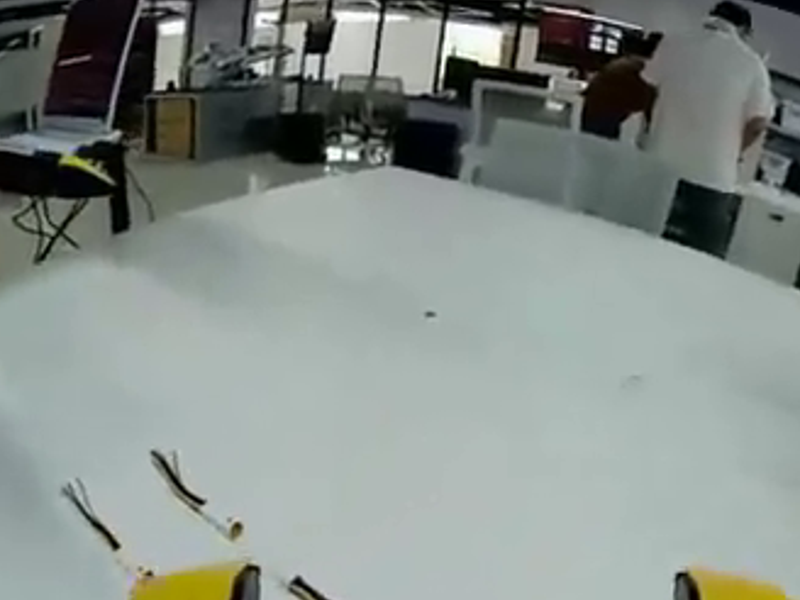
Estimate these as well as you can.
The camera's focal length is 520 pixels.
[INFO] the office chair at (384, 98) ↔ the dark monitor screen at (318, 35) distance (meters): 0.98
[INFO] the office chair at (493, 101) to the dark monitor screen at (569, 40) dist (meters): 1.24
